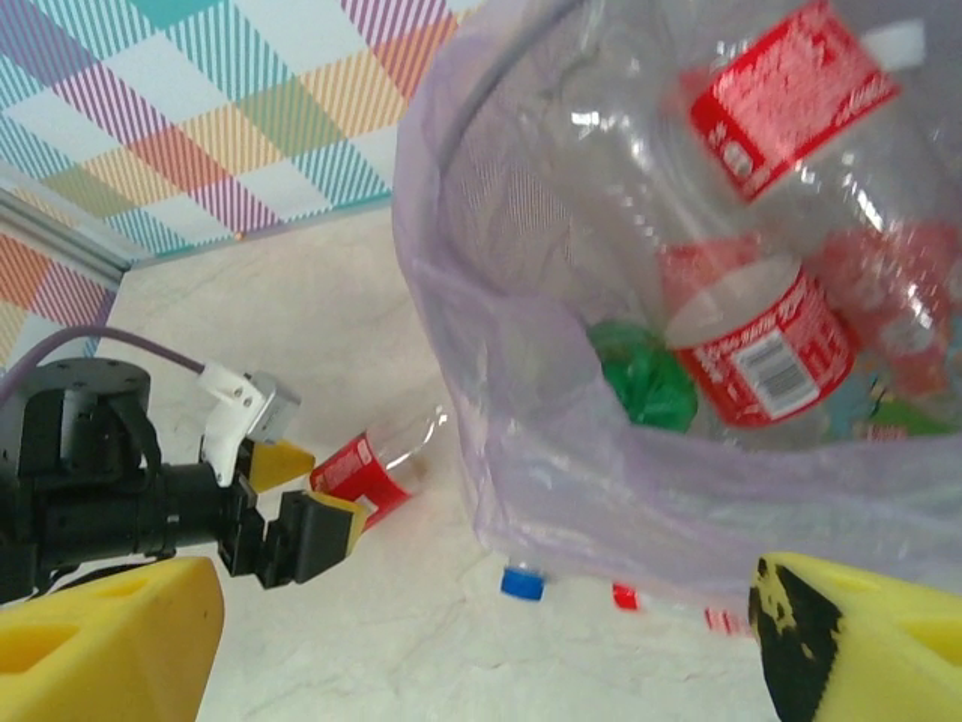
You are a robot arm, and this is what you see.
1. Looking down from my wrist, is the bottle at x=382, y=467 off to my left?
yes
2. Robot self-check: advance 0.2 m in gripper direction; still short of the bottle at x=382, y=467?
yes
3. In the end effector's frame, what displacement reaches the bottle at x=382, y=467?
left by 0.078 m; down by 0.216 m; forward by 0.327 m
